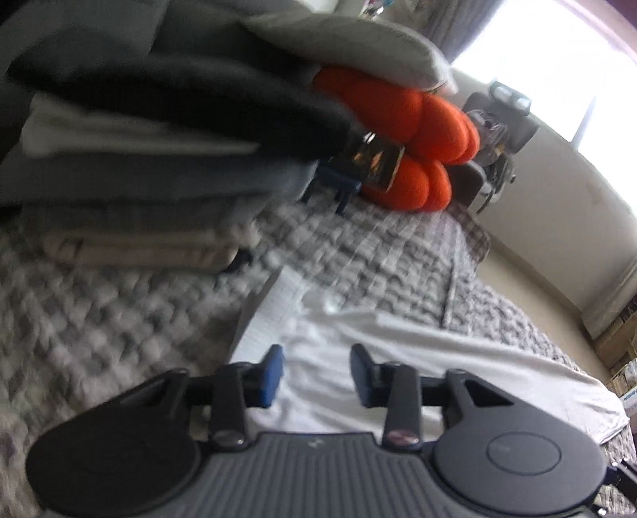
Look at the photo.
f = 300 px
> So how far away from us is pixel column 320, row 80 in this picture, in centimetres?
45.9 centimetres
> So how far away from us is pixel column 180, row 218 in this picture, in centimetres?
19.2 centimetres
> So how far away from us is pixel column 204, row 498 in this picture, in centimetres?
4.2 centimetres
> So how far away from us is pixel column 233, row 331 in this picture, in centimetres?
21.0 centimetres
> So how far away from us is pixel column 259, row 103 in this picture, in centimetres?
13.4 centimetres
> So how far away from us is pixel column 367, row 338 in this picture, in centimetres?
23.2 centimetres
